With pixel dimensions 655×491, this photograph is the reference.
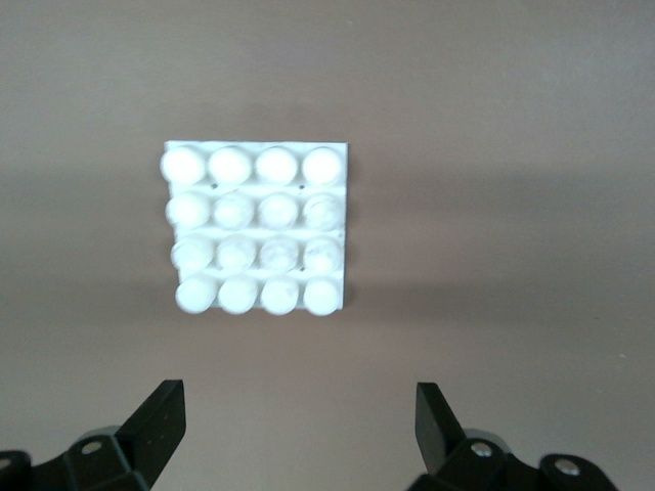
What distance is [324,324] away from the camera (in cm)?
32.0

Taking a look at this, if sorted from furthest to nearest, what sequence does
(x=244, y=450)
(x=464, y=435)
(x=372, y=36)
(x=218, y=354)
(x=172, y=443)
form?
(x=244, y=450)
(x=218, y=354)
(x=372, y=36)
(x=172, y=443)
(x=464, y=435)

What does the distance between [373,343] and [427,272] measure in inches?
2.88

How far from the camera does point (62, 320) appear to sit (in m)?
0.323

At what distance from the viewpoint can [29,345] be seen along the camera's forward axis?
1.081ft

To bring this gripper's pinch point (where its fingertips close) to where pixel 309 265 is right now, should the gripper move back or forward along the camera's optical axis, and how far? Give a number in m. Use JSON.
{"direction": "forward", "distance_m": 0.125}

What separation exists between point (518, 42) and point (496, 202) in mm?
107

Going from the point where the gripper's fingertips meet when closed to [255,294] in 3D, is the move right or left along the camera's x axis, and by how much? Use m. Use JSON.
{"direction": "left", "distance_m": 0.047}

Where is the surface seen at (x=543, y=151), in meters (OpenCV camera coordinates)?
(0.151, -0.067, 0.278)

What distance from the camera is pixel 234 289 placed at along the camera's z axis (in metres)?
0.301

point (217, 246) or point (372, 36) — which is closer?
point (372, 36)

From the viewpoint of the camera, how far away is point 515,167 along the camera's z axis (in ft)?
0.925

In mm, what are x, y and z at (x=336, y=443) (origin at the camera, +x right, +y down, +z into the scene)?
(5, 175, 352)

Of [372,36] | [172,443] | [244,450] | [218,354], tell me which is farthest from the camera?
[244,450]

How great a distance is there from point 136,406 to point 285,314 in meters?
0.161

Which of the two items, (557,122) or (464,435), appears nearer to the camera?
(464,435)

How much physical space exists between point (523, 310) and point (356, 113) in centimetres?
20.1

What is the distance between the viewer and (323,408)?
0.342 metres

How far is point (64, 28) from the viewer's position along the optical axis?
0.857 ft

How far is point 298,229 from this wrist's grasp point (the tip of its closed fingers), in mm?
151

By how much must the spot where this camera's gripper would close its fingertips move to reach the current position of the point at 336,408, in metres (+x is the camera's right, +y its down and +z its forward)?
(0.016, 0.080, 0.178)

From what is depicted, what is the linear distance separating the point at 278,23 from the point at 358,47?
5.5cm

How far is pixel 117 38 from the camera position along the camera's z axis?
10.34 inches

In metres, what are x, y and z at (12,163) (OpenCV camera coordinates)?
(-0.232, -0.062, 0.287)

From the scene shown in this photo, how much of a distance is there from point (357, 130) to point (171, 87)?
0.132m

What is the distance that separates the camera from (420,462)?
1.169ft

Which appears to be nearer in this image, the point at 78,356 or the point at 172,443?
the point at 172,443
